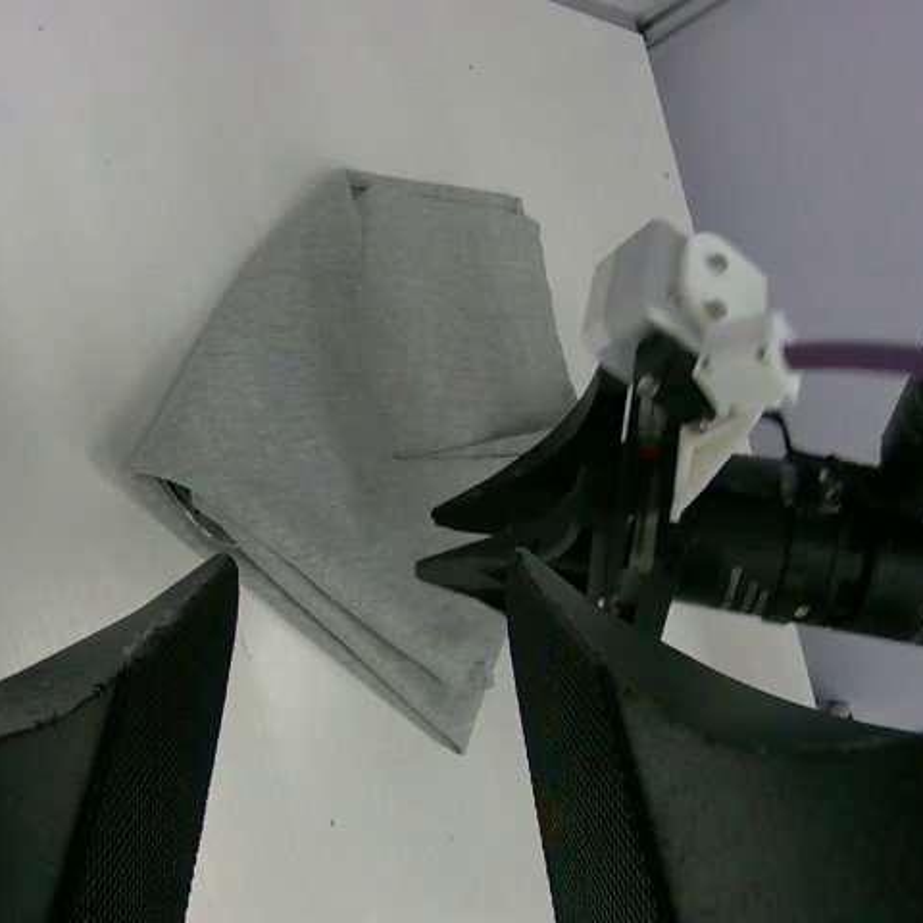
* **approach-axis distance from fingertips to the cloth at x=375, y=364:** 0.234 metres
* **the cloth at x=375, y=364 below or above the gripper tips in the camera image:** above
